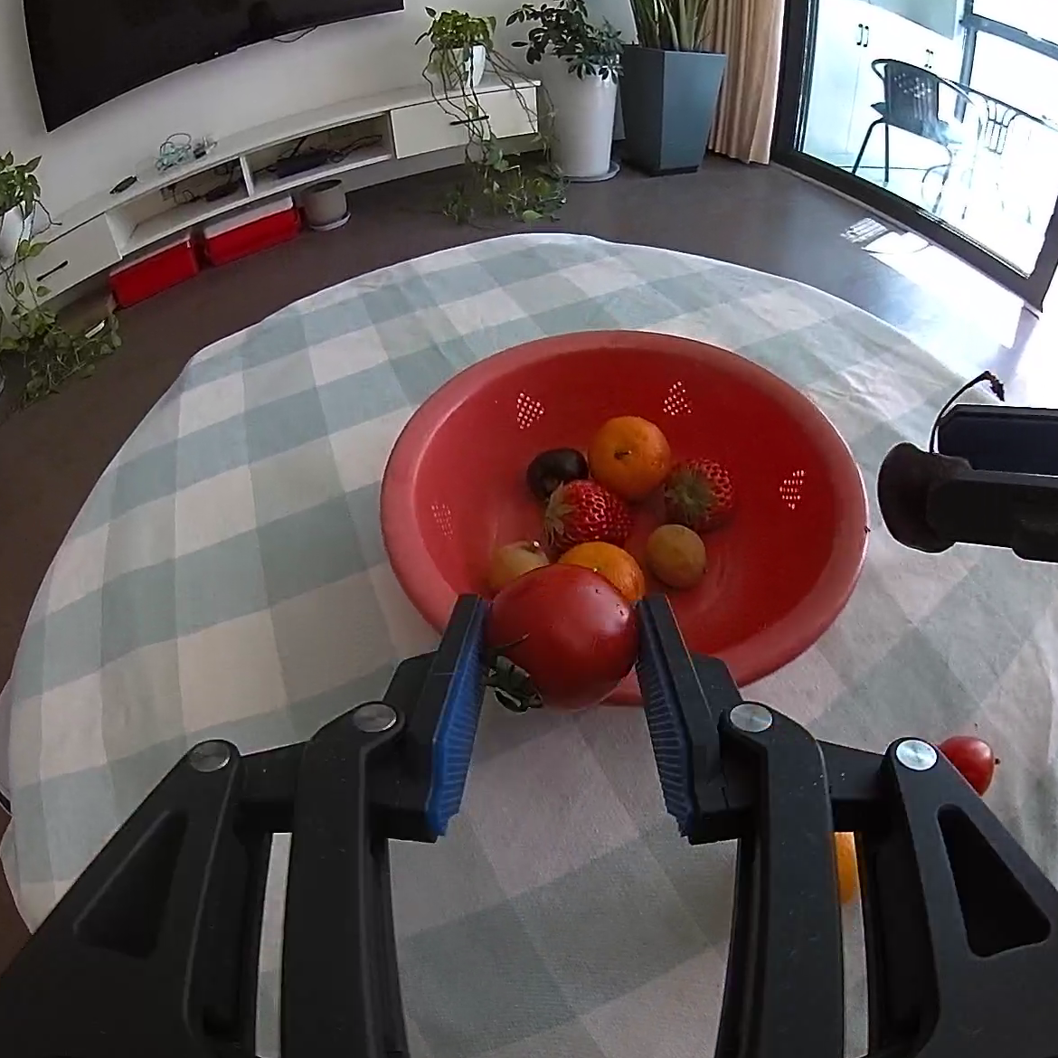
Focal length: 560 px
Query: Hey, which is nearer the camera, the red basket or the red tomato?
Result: the red tomato
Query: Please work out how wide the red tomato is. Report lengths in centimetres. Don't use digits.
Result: three centimetres
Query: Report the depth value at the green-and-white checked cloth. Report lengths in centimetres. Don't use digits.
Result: twenty-seven centimetres
